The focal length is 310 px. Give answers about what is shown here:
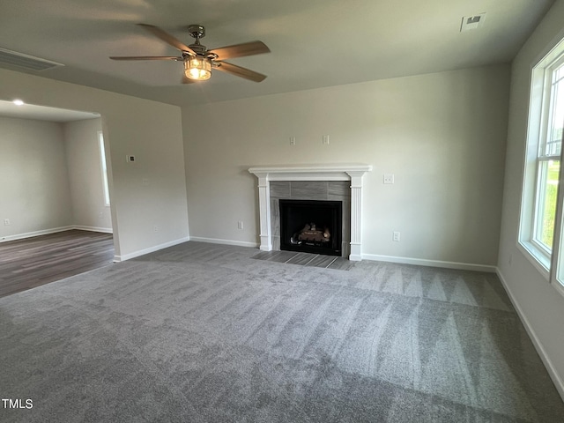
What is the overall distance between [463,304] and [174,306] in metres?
2.81

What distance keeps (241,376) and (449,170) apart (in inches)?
133

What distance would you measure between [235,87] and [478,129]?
3152mm

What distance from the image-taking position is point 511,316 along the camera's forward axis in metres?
2.68

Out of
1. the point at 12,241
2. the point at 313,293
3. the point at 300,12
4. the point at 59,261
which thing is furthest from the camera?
the point at 12,241

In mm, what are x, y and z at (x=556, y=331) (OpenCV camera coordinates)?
(1715, 751, 1908)

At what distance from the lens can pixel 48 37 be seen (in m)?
2.55

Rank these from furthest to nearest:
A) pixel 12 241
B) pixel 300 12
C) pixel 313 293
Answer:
pixel 12 241 > pixel 313 293 > pixel 300 12

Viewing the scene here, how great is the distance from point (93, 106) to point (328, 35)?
336cm

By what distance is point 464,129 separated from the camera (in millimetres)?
3707

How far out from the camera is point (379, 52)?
10.00 ft

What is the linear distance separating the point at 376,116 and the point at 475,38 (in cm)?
150

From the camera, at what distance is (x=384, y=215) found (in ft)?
14.0

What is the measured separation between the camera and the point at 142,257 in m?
4.77

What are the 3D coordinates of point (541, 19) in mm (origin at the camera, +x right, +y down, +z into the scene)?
(2013, -1486, 2369)

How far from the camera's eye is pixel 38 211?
673 centimetres

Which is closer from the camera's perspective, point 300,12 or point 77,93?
point 300,12

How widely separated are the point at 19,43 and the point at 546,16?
4274mm

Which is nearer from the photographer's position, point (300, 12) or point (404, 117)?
point (300, 12)

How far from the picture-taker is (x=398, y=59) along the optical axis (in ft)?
10.7

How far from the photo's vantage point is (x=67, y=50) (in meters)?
2.82

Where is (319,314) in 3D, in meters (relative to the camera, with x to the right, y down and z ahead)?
(0.34, 0.95, 2.81)

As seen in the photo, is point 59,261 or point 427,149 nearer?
point 427,149
